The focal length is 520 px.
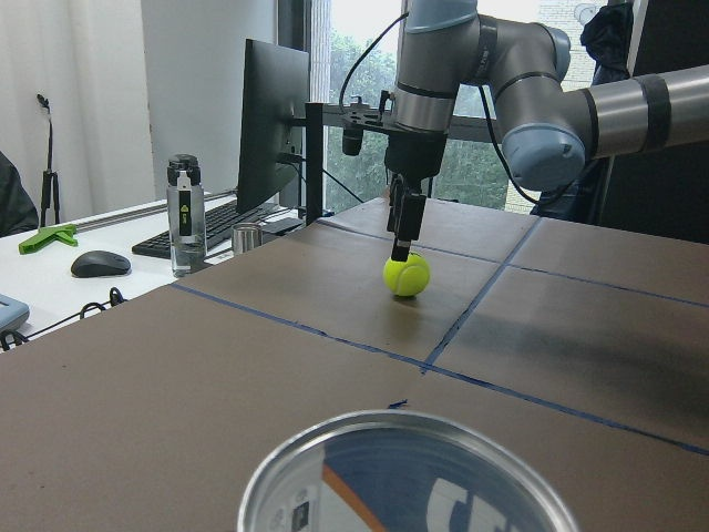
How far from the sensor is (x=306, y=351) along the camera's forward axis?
594 mm

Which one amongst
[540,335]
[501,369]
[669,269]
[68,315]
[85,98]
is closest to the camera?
[501,369]

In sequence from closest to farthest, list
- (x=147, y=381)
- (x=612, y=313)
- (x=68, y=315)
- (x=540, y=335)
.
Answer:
(x=147, y=381)
(x=540, y=335)
(x=612, y=313)
(x=68, y=315)

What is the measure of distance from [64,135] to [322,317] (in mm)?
2191

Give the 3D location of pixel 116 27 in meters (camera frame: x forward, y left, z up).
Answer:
(2.126, 0.985, 1.001)

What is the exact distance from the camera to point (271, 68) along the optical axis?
1026 mm

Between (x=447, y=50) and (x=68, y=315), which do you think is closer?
(x=447, y=50)

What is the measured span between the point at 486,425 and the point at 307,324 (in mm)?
265

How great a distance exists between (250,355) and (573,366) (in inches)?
14.58

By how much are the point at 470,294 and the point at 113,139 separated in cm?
207.9

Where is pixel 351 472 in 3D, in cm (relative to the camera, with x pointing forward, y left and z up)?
(41.8, 0.3, -16.5)

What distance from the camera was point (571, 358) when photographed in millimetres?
612

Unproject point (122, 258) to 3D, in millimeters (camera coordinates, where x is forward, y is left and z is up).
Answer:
(1049, 473, 21)

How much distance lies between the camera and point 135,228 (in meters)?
1.29

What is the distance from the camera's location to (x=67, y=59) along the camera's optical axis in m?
2.24

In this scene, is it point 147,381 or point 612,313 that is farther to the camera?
point 612,313

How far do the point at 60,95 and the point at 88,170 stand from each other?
0.34 m

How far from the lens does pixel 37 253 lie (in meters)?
1.10

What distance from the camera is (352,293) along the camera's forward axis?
29.87 inches

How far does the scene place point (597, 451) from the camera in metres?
0.46

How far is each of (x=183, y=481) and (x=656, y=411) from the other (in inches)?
17.89

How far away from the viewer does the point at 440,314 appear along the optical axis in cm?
70.9
